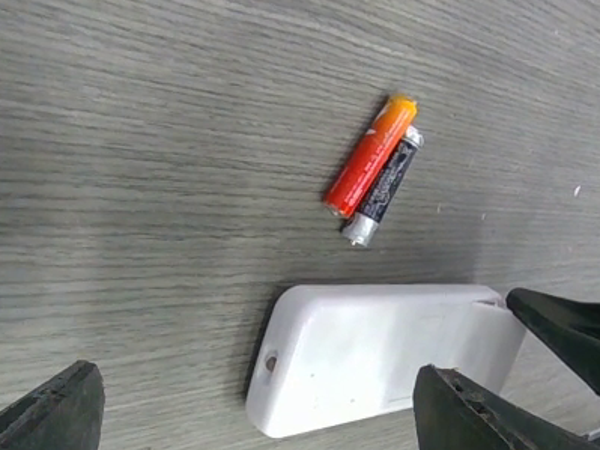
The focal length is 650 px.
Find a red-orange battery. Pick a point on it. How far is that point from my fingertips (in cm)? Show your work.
Where the fingertips would meet: pixel (267, 373), depth ≈ 14.9 cm
Red-orange battery: pixel (385, 133), depth ≈ 21.0 cm
Ahead = object depth − fingertip depth = 21.0 − 14.9 = 6.1 cm
Right of the fingertips ≈ 3.7 cm
Down from the fingertips ≈ -7.0 cm
Distance = √(ahead² + right² + down²) = √(6.1² + 3.7² + (-7.0)²) = 10.0 cm
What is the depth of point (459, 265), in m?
0.288
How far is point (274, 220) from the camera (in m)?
0.206
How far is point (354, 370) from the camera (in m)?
0.237
